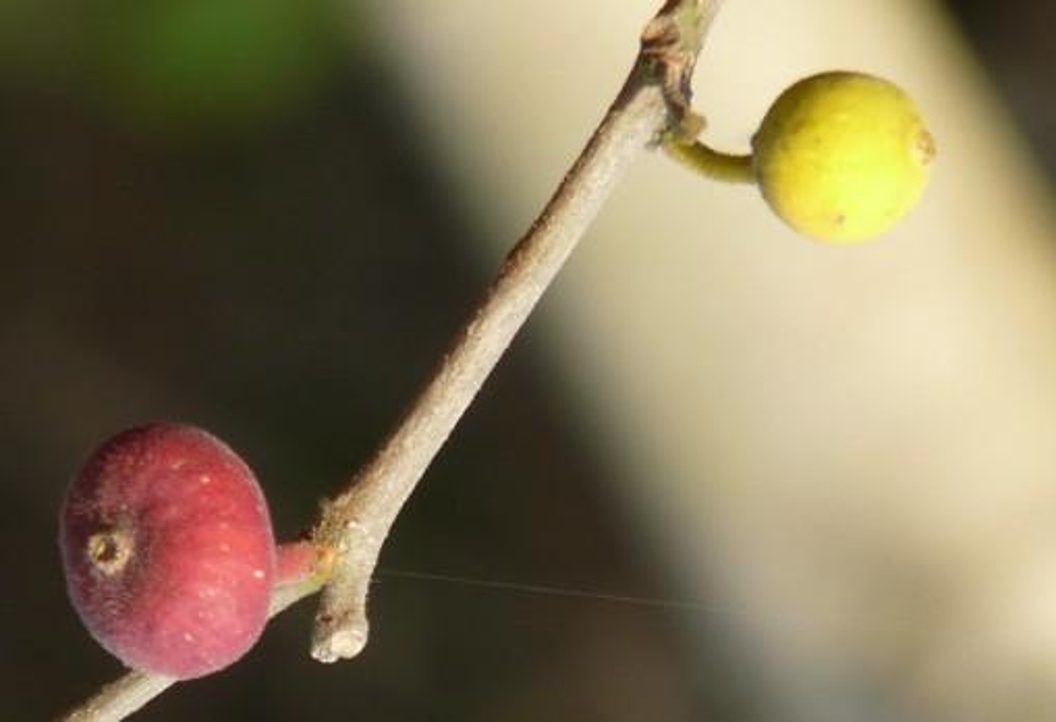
Input: Do you know how wide the red fig fruit is in meters? Reply in plain English.
Output: 0.013m wide.
Input: How wide is the unripe green fig seen at [843, 156] where the fingers would close on it in meters? Reply in plain English.
Output: Close to 0.010m.
Input: How far does the camera sit from the fruit stem seen at [712, 160] in meters? Reply in plain English.
Output: Looks like 0.138m.
Input: Report the point-to-point distance between the fruit stem seen at [712, 160] and the red fig fruit seen at [169, 550]. (in meters) Reply in plain English.
Output: About 0.041m.
